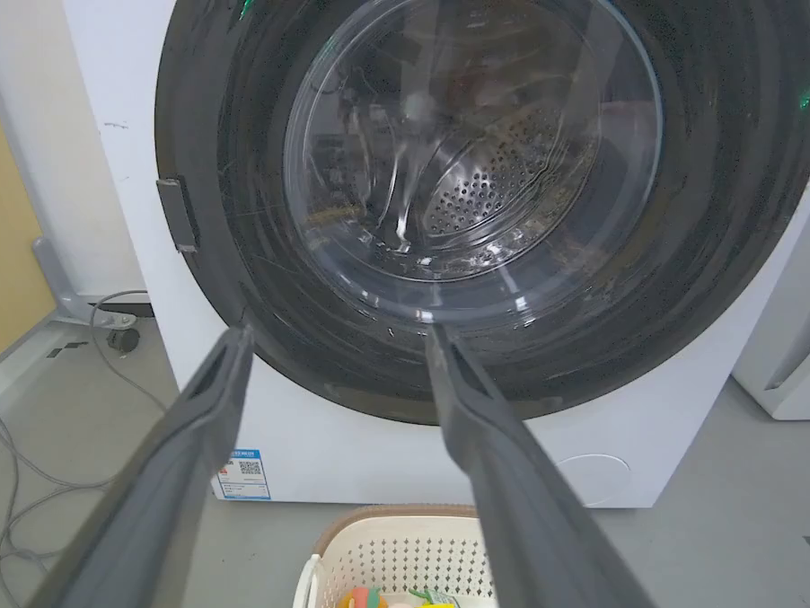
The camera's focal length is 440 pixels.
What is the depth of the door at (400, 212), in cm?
33.9
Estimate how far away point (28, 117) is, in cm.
85.0
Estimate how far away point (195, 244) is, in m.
0.364
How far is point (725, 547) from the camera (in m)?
0.557
